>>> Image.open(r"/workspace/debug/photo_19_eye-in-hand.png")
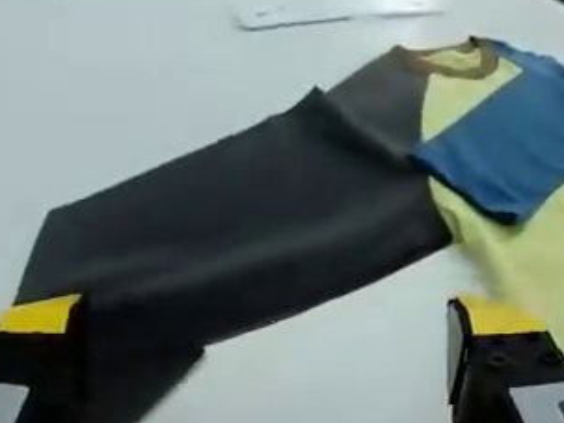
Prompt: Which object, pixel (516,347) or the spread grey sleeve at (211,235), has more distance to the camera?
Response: The spread grey sleeve at (211,235).

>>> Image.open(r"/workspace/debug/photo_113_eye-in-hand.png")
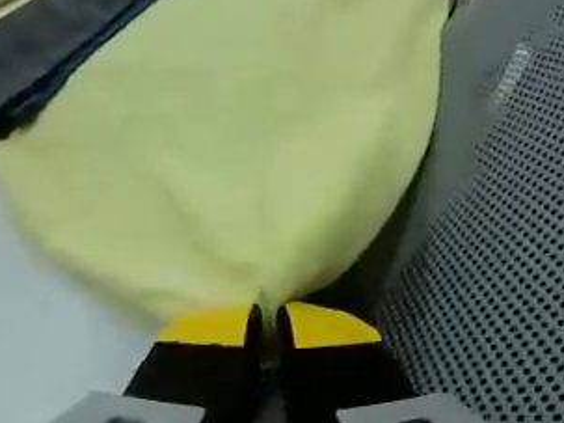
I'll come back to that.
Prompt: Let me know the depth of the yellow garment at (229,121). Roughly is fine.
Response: 0.20 metres.

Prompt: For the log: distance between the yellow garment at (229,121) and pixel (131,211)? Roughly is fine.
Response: 0.07 metres.

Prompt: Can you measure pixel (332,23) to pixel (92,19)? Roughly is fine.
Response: 0.19 metres.

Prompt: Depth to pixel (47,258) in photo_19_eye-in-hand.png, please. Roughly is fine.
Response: 0.19 metres.

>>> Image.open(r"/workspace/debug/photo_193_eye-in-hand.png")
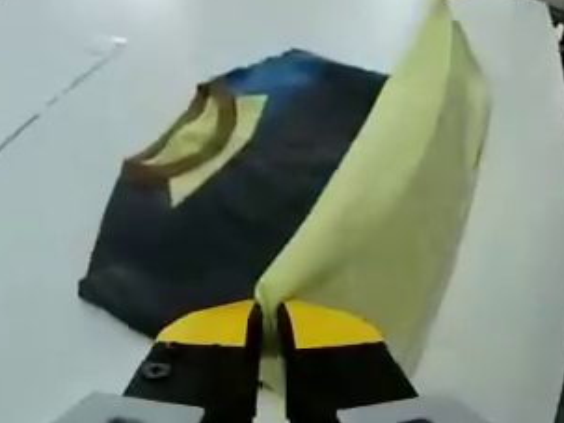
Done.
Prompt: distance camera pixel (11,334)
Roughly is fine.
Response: 0.25 metres.

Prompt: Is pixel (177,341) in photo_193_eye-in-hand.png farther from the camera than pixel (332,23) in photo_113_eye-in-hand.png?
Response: No.

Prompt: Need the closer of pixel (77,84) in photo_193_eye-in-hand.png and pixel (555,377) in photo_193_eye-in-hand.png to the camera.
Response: Pixel (555,377) in photo_193_eye-in-hand.png.

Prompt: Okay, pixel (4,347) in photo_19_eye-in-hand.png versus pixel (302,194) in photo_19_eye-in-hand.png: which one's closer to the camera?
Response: Pixel (4,347) in photo_19_eye-in-hand.png.

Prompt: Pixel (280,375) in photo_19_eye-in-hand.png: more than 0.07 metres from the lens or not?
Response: Yes.

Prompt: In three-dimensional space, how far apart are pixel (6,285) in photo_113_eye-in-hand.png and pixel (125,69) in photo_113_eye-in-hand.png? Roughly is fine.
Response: 0.16 metres.

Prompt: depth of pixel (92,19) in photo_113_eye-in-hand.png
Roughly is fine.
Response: 0.26 metres.

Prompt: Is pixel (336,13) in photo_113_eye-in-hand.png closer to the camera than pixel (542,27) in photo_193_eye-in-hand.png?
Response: Yes.

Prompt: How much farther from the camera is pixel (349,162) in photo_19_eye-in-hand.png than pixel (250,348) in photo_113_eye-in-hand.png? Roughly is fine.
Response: 0.15 metres.

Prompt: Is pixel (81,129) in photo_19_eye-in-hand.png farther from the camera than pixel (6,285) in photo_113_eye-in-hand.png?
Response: Yes.

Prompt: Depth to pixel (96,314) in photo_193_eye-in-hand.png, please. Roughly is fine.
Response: 0.26 metres.

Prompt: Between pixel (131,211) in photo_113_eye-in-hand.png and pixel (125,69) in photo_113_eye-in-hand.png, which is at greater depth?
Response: Pixel (125,69) in photo_113_eye-in-hand.png.

